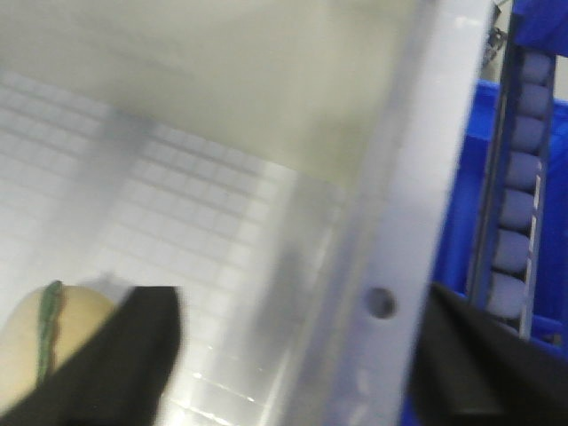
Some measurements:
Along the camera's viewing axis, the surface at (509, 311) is 29.8 centimetres out.
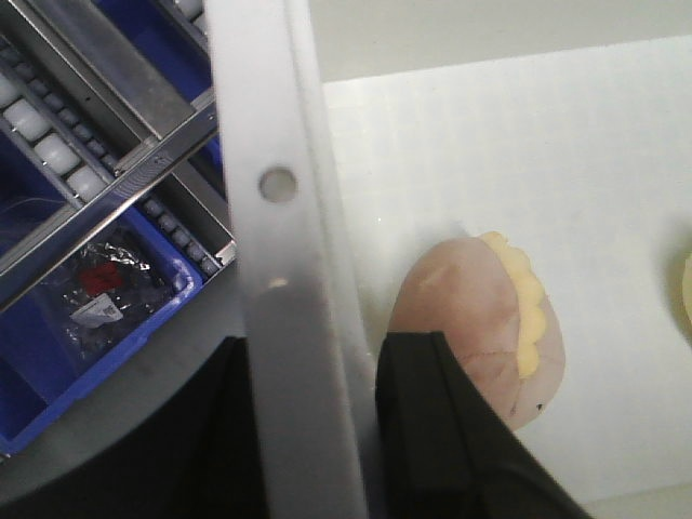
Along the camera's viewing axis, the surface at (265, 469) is 7.0 centimetres out.
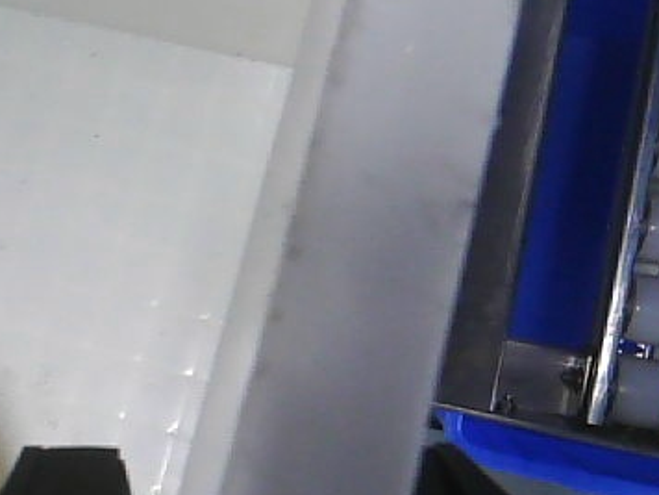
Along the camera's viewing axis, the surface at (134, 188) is 30.9 centimetres out.
